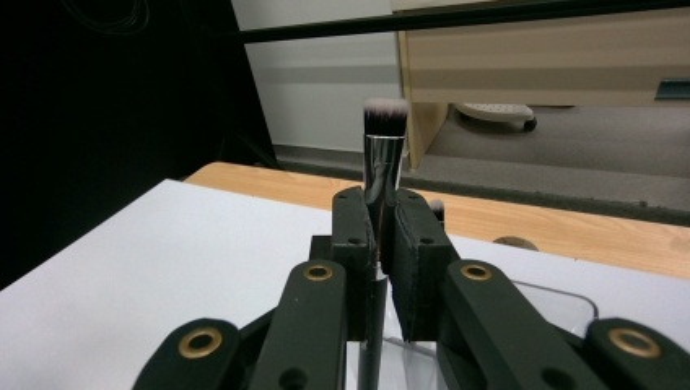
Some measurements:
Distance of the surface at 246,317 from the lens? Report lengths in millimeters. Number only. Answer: 339
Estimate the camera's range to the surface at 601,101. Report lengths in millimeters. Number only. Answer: 1150
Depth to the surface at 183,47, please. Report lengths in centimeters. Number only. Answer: 145.4
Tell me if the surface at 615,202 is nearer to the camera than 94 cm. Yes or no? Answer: no
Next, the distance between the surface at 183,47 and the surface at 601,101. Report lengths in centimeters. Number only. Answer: 156.8
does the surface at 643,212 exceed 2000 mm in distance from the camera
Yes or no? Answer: no
